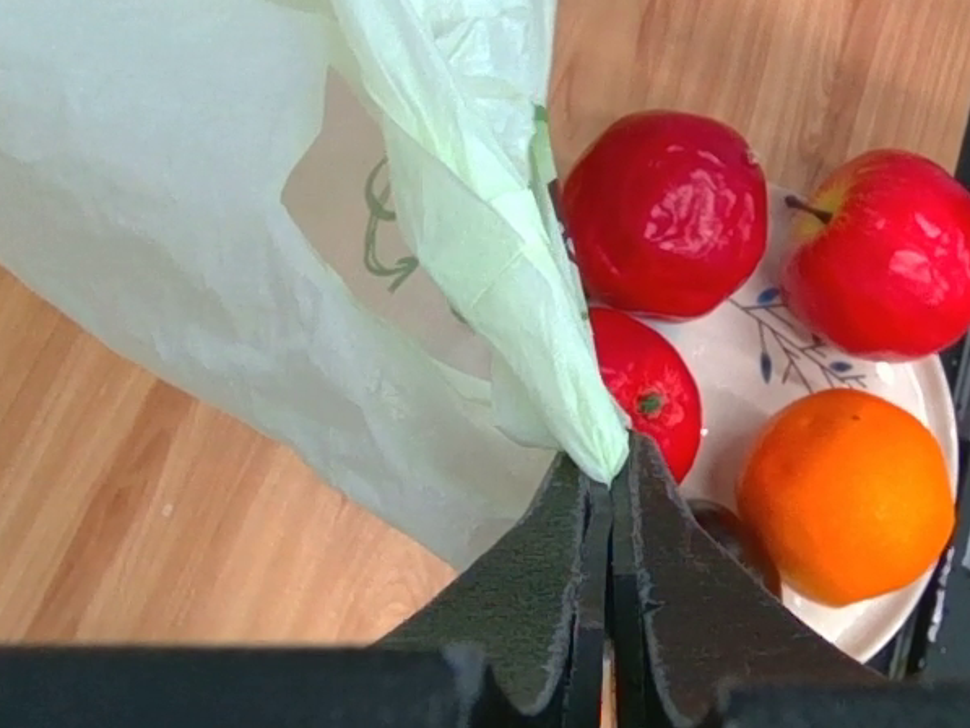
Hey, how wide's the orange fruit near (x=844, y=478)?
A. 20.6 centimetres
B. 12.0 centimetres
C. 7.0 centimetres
C
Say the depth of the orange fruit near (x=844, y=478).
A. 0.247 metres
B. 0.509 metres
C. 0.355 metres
C
